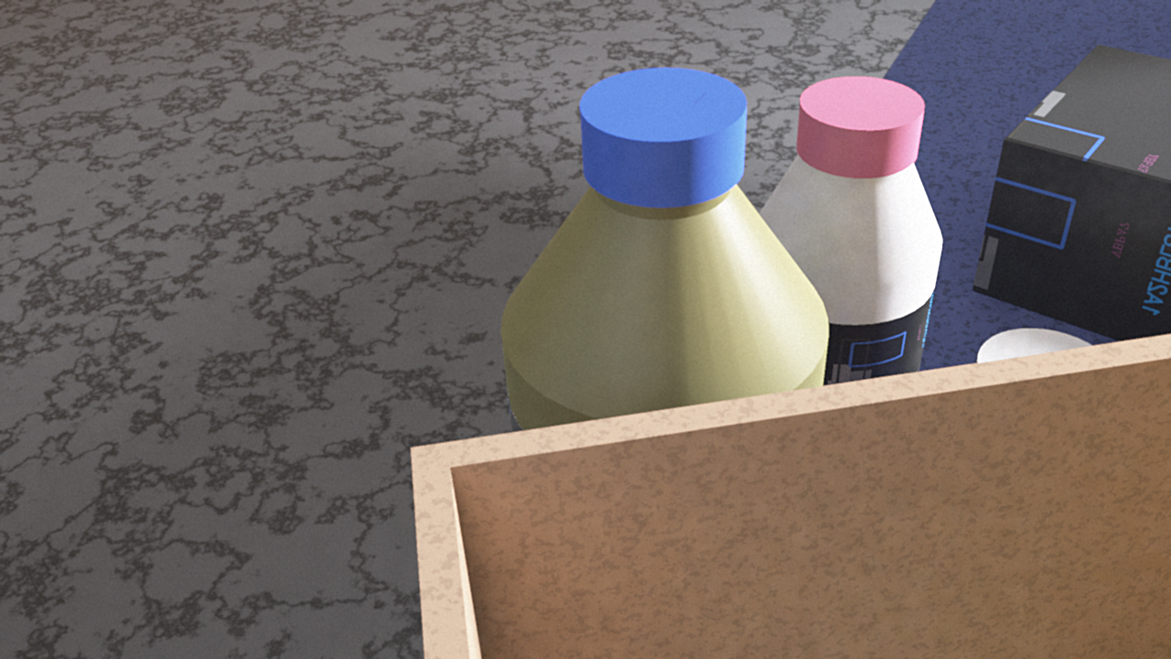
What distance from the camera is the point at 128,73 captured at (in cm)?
228.5

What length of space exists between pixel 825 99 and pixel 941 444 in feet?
0.35

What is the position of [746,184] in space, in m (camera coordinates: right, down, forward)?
(0.266, -0.240, 1.809)

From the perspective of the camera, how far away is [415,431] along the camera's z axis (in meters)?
1.36

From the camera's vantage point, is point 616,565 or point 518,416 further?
point 518,416

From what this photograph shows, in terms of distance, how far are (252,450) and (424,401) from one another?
0.22m

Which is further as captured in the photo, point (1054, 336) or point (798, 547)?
point (1054, 336)

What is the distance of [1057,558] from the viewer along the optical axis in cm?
22.4

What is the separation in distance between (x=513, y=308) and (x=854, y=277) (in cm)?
9.6

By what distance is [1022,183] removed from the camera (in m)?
0.38

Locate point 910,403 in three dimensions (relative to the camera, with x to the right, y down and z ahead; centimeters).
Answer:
(5.6, 1.3, 18.9)

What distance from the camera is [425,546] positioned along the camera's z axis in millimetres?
166

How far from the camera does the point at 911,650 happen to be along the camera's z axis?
0.769 feet

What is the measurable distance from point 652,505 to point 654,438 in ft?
0.05

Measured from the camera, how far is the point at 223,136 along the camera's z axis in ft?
6.67

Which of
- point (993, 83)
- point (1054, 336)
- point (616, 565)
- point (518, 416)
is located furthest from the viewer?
point (993, 83)

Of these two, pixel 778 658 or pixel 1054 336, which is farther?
pixel 1054 336

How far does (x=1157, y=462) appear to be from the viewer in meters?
0.21

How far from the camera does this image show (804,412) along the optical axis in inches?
7.35

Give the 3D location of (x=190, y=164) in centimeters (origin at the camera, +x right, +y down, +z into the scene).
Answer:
(-70.6, -29.5, 195.1)

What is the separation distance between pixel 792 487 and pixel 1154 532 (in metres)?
0.09

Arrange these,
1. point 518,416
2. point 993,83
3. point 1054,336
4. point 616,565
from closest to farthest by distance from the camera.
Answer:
point 616,565 < point 518,416 < point 1054,336 < point 993,83
